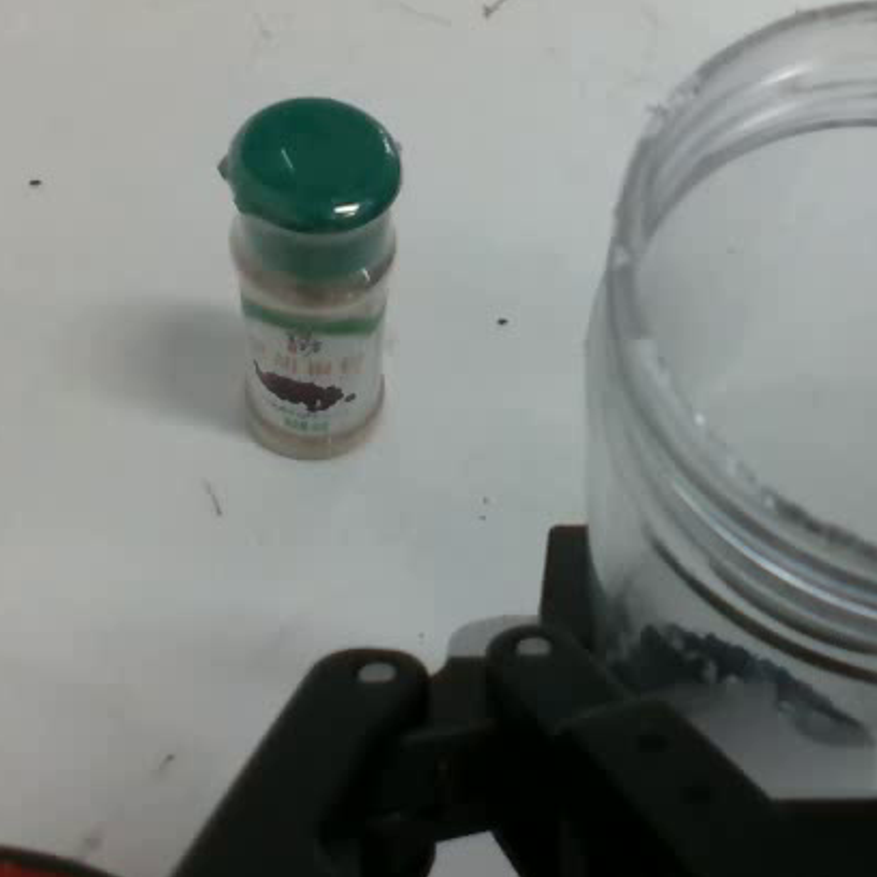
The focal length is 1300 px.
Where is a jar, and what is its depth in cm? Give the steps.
Location: (310, 168)
Endpoints: (239, 278), (387, 278)
Span in the image = 387 − 239 = 148 px
Real span ≈ 3.4 cm
Distance = focal length × real span ÷ span in the image = 1300 × 3.4 ÷ 148 = 29.9 cm
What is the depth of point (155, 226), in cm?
39.4
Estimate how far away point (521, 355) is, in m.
0.390
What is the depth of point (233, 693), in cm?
32.8
